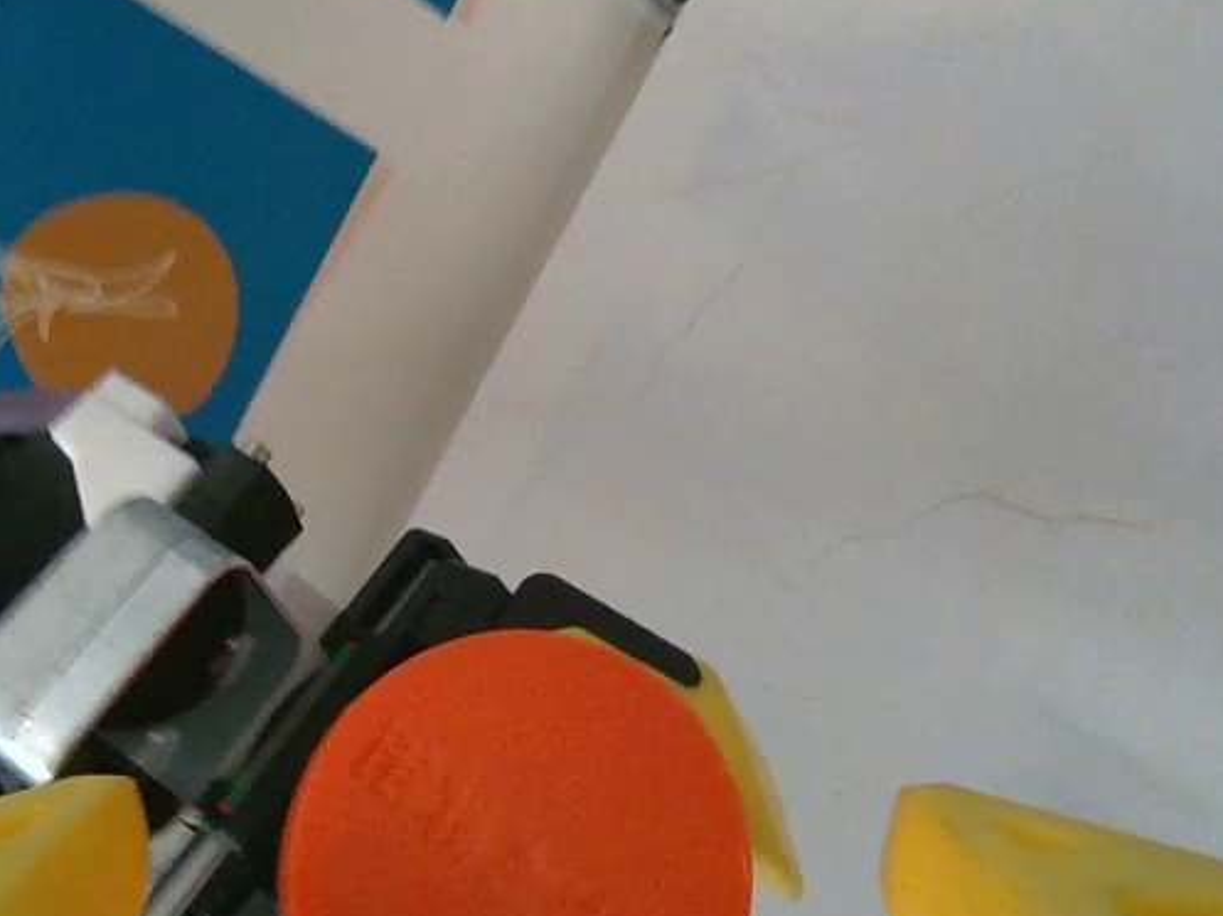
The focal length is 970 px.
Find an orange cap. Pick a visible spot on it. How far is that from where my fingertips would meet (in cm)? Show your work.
Where the fingertips would meet: at (515, 826), depth ≈ 9.4 cm
Orange cap: at (515, 887), depth ≈ 9.7 cm
Ahead = object depth − fingertip depth = 9.7 − 9.4 = 0.3 cm
Right of the fingertips ≈ 0.0 cm
Down from the fingertips ≈ 0.7 cm
Straight-line distance = √(ahead² + right² + down²) = √(0.3² + 0.0² + 0.7²) = 0.8 cm
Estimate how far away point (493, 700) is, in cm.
10.6
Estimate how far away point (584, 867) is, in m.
0.098
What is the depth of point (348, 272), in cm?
73.2
